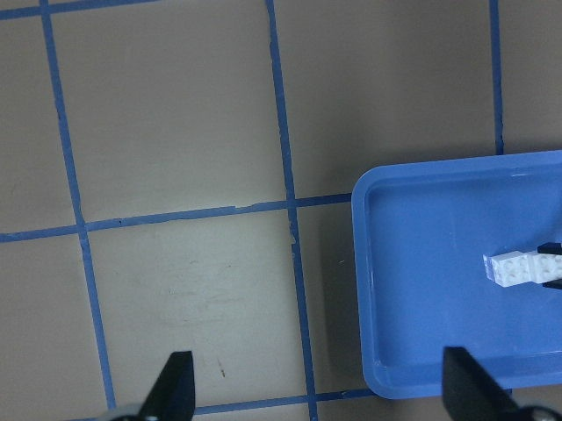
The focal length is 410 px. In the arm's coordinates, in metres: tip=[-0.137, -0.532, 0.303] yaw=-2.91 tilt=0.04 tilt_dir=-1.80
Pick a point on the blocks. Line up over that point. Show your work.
Blocks: pixel (519, 267)
Spot straight below the gripper: (291, 241)
Gap right in the picture ≈ 0.254 m
Gap up in the picture ≈ -0.032 m
Picture right, in the arm's axes = (cos(yaw), sin(yaw)) = (cos(-2.91), sin(-2.91)) = (-0.973, -0.230)
Picture up, in the arm's axes = (-sin(yaw), cos(yaw)) = (0.230, -0.973)
Move = gap right * picture right + gap up * picture up = 0.254 * (-0.973, -0.230) + (-0.032) * (0.230, -0.973) = (-0.255, -0.027) m
Goal = tip + move = (-0.137, -0.532) + (-0.255, -0.027) = (-0.392, -0.559) m
Length of the move = sqrt((-0.255)^2 + (-0.027)^2) = 0.256 m
Lined up to begin with (within 0.02 m)? 0.256 >= 0.02, so no
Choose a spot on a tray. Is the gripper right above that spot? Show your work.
Tray: pixel (413, 288)
Spot straight below the gripper: (291, 241)
Gap right in the picture ≈ 0.141 m
Gap up in the picture ≈ -0.059 m
Picture right, in the arm's axes = (cos(yaw), sin(yaw)) = (cos(-2.91), sin(-2.91)) = (-0.973, -0.230)
Picture up, in the arm's axes = (-sin(yaw), cos(yaw)) = (0.230, -0.973)
Move = gap right * picture right + gap up * picture up = 0.141 * (-0.973, -0.230) + (-0.059) * (0.230, -0.973) = (-0.151, 0.025) m
Goal = tip + move = (-0.137, -0.532) + (-0.151, 0.025) = (-0.288, -0.507) m
Length of the move = sqrt((-0.151)^2 + 0.025^2) = 0.153 m
Lined up (within 0.02 m)? 0.153 >= 0.02, so no
